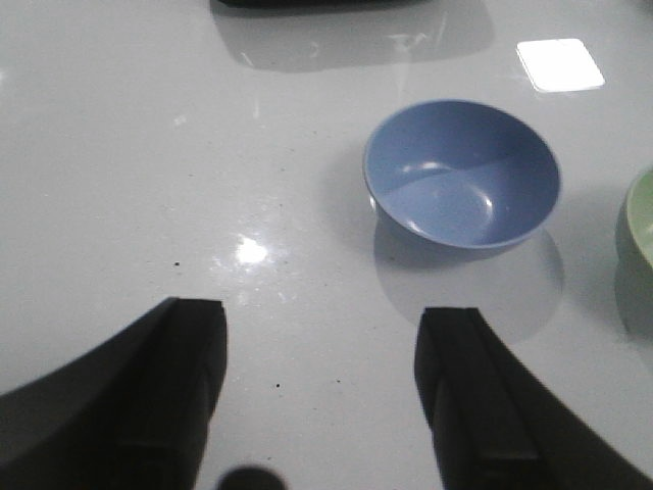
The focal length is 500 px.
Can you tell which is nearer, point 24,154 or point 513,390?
point 513,390

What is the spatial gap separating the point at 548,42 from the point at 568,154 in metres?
0.15

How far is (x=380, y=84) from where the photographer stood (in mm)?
473

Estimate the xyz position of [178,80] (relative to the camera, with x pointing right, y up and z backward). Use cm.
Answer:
(-14.1, 13.4, -47.5)

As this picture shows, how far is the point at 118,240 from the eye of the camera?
0.37m

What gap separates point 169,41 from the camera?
508mm

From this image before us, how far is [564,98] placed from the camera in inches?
18.18

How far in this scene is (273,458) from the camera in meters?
0.29

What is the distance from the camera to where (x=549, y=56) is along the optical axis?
1.628ft

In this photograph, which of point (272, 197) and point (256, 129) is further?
point (256, 129)

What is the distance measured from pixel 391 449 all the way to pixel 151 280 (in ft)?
0.64

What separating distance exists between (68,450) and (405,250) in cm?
31.5

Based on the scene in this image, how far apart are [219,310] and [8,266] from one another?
0.32 metres

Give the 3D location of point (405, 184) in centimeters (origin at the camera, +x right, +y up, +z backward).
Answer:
(6.3, 3.0, -40.0)

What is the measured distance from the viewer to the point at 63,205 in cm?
39.1

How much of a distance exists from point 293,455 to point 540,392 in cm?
23.9

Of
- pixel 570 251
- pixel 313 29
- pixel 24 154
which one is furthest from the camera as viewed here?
pixel 313 29

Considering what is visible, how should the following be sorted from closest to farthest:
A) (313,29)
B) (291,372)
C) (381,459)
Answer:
1. (381,459)
2. (291,372)
3. (313,29)

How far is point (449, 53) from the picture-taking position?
0.50m

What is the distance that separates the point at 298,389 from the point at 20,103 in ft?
1.19

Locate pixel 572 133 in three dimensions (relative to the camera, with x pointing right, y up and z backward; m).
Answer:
(0.213, 0.077, -0.438)

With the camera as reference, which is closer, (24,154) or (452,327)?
(452,327)

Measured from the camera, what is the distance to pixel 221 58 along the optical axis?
1.617 ft
